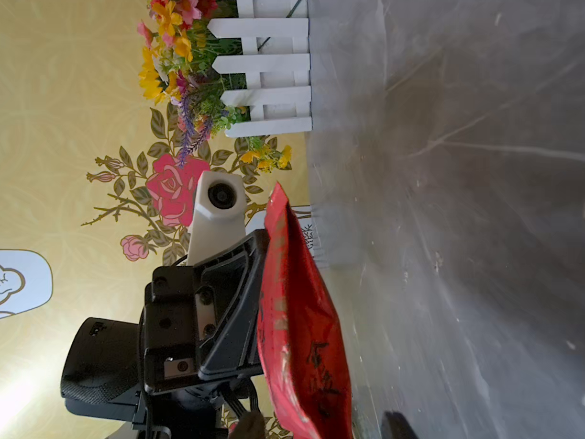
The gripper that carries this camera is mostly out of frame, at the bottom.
In this image, is the red tea bag located at <301, 346> less than 4 centimetres from the tips of the fingers?
A) No B) Yes
Answer:
B
